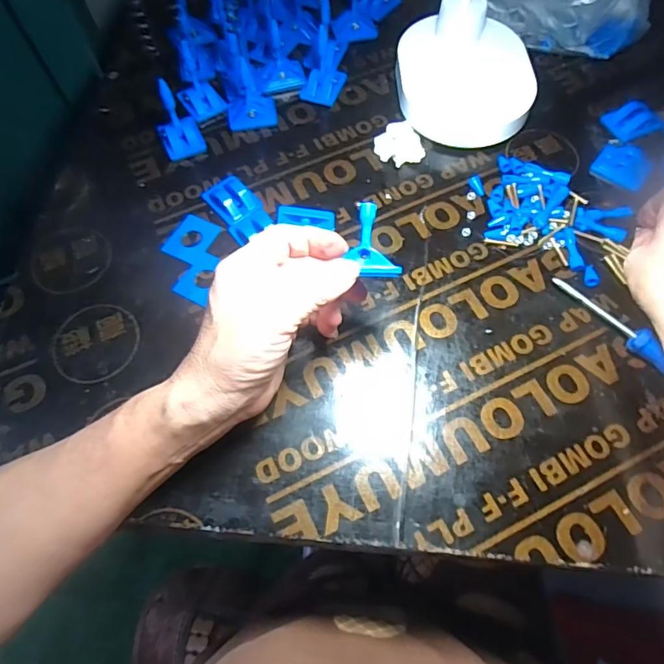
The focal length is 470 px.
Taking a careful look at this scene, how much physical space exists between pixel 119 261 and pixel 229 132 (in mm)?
161

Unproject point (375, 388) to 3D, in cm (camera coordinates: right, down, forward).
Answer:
(3.1, 3.9, 33.3)

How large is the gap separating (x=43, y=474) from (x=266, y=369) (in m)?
0.13

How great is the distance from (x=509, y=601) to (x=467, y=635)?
0.157 ft

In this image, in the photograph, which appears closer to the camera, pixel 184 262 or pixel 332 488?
pixel 332 488

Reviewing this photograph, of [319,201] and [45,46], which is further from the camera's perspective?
[45,46]

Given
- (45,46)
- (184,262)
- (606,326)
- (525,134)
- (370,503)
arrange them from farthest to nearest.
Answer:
1. (45,46)
2. (525,134)
3. (184,262)
4. (606,326)
5. (370,503)

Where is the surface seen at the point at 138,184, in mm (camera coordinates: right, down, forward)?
(-170, -129, 415)

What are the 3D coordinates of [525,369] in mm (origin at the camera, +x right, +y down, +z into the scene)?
(137, 26, 335)

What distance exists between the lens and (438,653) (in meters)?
0.34

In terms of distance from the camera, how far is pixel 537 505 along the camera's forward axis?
297 mm

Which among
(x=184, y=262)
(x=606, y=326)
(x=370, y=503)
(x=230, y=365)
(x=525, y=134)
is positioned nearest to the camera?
(x=230, y=365)

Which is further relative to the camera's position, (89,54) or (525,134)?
(89,54)

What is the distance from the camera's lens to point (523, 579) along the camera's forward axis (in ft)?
1.43

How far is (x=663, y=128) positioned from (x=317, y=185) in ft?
1.03

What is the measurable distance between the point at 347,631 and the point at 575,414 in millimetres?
222

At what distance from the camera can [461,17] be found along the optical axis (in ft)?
1.43

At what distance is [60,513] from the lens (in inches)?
9.74

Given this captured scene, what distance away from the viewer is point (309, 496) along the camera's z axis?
30.1 cm

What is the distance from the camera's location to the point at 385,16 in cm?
52.3

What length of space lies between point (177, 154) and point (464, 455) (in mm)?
348

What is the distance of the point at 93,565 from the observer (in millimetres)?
940

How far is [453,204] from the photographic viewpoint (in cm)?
40.0
